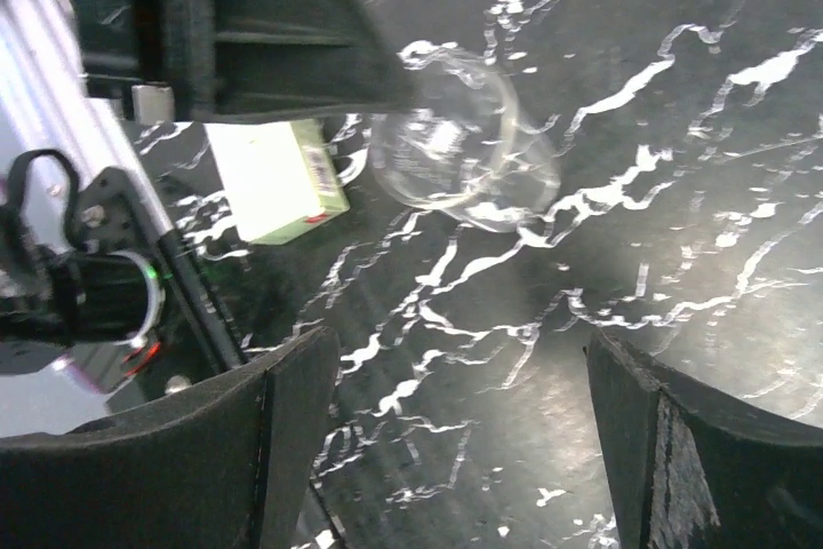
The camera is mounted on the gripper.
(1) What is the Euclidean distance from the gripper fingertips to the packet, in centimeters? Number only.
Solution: 19.1
